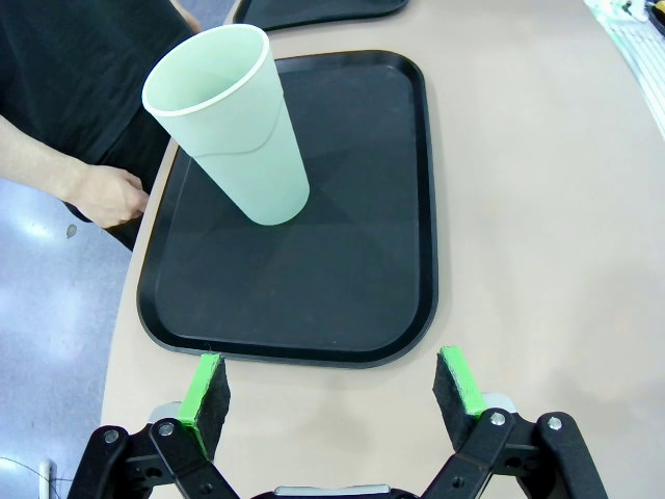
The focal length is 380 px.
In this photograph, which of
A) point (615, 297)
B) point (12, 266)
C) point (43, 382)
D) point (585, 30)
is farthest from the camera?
point (12, 266)

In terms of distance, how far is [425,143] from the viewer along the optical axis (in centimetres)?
33.1

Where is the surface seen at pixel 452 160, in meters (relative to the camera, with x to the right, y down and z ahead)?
(0.113, -0.090, 0.333)

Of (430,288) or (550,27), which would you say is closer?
(430,288)

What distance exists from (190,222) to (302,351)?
6.79 inches

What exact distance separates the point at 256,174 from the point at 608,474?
1.192ft

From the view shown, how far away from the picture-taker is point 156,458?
0.086 metres

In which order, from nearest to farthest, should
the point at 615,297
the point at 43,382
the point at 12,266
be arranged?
1. the point at 615,297
2. the point at 43,382
3. the point at 12,266

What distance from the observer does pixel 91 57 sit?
38.4cm

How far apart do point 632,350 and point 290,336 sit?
29.1 centimetres

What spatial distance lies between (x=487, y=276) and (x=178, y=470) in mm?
268

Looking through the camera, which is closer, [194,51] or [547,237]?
[194,51]

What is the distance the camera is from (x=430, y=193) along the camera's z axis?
30.7 cm

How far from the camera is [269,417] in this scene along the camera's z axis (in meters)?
0.274

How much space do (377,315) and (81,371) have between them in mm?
1575

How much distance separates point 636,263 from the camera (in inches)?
10.35

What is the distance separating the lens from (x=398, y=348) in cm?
26.7

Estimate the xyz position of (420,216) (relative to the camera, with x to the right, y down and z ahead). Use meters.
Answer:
(0.075, -0.034, 0.313)

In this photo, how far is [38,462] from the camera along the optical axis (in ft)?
3.844

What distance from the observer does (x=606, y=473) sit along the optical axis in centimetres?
20.4

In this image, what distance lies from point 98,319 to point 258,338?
146.5 centimetres

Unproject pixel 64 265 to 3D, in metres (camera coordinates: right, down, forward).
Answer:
(-1.332, 0.046, 1.551)
